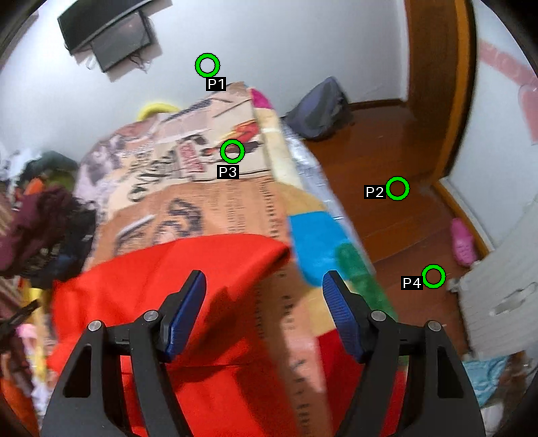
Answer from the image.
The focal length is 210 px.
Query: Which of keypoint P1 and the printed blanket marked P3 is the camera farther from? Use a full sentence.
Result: Comparing how far keypoint P1 and the printed blanket marked P3 are from the camera, the farther is keypoint P1.
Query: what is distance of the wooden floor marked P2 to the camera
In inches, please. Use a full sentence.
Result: The wooden floor marked P2 lies at roughly 35.5 inches from the camera.
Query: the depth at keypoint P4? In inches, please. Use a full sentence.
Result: Seen from the camera, keypoint P4 lies at a depth of 23.9 inches.
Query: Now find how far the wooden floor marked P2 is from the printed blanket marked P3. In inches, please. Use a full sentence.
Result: distance from the printed blanket marked P3 to the wooden floor marked P2 is roughly 35.0 inches
